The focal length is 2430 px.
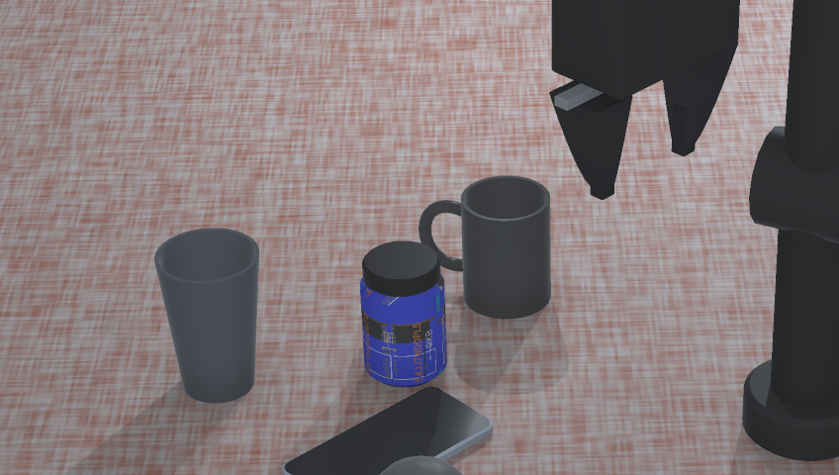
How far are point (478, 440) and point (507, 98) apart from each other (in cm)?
51.2

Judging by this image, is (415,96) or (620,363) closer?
(620,363)

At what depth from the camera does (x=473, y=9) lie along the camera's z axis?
2293 millimetres

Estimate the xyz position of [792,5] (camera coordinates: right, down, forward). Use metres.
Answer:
(0.350, -0.218, 2.277)

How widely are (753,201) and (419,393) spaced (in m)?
0.298

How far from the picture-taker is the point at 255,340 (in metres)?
1.758

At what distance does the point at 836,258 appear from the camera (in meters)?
1.607

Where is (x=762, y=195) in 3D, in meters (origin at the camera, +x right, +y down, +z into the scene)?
(0.225, -0.028, 1.591)

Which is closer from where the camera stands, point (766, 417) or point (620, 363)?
point (766, 417)

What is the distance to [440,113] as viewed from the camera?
212.0 centimetres

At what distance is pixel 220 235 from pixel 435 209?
0.596ft

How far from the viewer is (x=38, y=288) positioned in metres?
1.898

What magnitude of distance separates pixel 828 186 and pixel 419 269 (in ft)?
1.025

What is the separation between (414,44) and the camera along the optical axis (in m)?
2.236

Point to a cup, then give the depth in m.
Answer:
(212, 310), 1.705 m

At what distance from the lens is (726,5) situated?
4.147 feet

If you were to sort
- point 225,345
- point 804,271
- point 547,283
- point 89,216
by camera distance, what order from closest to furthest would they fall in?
point 804,271 → point 225,345 → point 547,283 → point 89,216

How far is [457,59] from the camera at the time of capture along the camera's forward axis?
7.237ft
